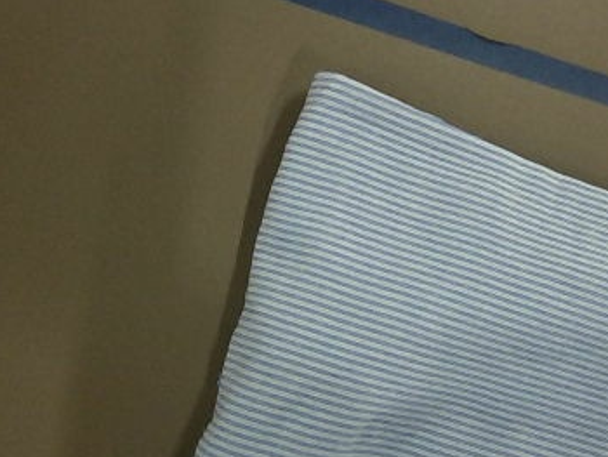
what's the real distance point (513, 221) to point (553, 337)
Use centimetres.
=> Just about 3.9 centimetres.
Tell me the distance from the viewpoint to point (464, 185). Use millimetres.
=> That's 242 millimetres.
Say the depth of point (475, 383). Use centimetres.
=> 24.3 centimetres or so.
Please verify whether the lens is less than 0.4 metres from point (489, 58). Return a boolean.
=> True
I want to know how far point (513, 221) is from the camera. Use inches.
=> It's roughly 9.6 inches from the lens.
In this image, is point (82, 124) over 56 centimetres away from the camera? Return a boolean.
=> False
